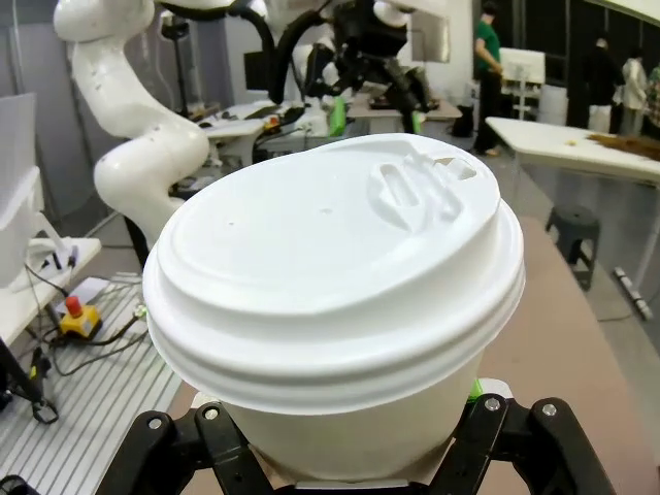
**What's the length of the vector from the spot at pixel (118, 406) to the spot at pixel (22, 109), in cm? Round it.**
80 centimetres.

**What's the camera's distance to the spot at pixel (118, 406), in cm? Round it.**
59 centimetres.

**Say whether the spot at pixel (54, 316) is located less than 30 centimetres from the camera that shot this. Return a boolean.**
False

